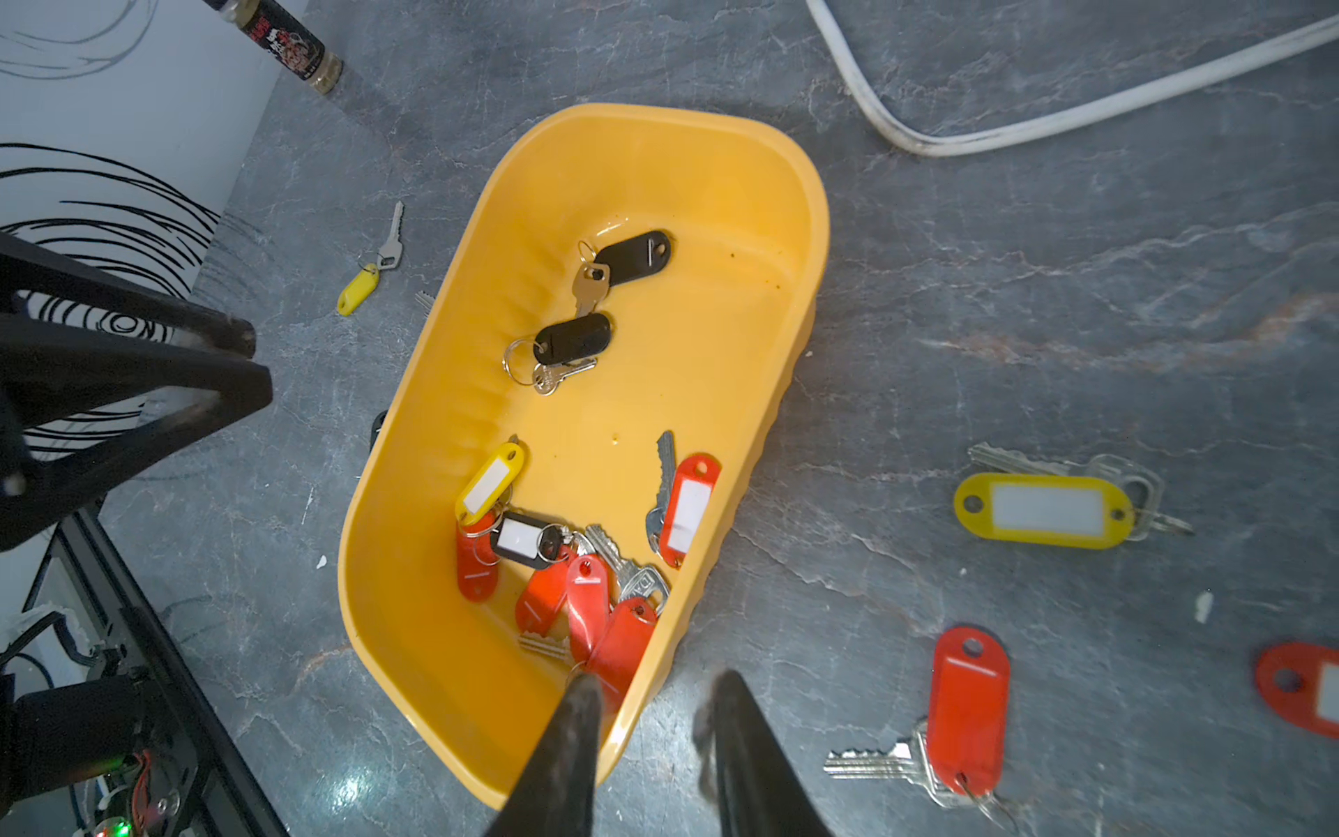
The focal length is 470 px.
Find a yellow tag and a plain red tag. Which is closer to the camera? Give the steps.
Yellow tag: pixel (360, 289), depth ≈ 35.8 cm
Plain red tag: pixel (969, 687), depth ≈ 16.0 cm
Compare the depths: 16.0 < 35.8
Answer: plain red tag
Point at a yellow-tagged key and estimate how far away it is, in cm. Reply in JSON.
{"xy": [1006, 507], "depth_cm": 16.5}
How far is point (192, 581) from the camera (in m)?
0.387
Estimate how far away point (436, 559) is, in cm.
24.4
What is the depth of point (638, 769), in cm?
20.5
